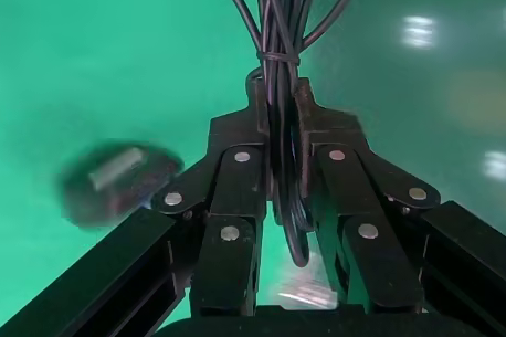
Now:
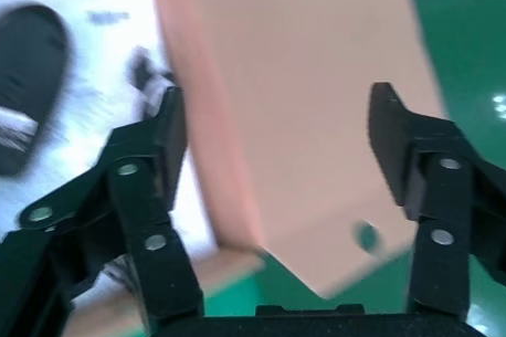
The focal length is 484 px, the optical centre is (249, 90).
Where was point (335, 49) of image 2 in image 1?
out of view
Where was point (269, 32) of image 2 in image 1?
out of view
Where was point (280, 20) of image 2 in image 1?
out of view
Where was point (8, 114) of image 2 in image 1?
out of view
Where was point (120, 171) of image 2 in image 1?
on the gripper
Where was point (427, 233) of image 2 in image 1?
on the gripper
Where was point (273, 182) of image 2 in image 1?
out of view
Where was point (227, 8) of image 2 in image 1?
out of view
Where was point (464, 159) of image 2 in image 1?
on the gripper
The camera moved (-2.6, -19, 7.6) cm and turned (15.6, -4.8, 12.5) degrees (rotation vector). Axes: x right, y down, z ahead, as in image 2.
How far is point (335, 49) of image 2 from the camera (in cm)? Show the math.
Same point in image 1: out of view, so can't triangulate
Depth ≈ 39.3 cm
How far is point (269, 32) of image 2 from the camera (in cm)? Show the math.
Same point in image 1: out of view, so can't triangulate
Depth ≈ 35.9 cm
